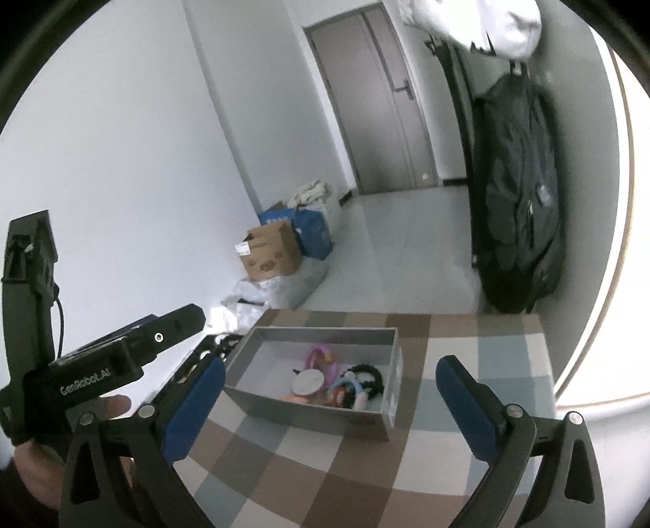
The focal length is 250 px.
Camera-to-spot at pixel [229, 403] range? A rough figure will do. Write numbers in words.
Eleven inches.
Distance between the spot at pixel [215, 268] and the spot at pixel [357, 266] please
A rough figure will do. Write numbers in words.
Twenty-nine inches.
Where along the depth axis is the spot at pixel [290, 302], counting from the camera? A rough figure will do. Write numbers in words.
Forty-five inches.
